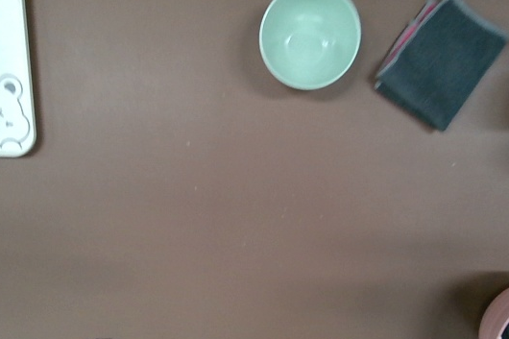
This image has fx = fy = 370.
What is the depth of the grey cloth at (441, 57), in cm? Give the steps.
Real size ≈ 14.7 cm
Opposite edges: (404, 109), (474, 11)
Apparent size = √((474 - 404)² + (109 - 11)²) = 120 px
Depth = focal length · real size / apparent size = 370 · 14.7 / 120 = 45.3 cm
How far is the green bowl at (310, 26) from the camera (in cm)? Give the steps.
Real size ≈ 12.6 cm
Opposite edges: (259, 36), (360, 36)
Apparent size = 360 - 259 = 101 px
Depth = focal length · real size / apparent size = 370 · 12.6 / 101 = 46.2 cm
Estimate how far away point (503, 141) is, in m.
0.506
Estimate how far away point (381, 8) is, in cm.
48.3
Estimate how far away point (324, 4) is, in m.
0.464
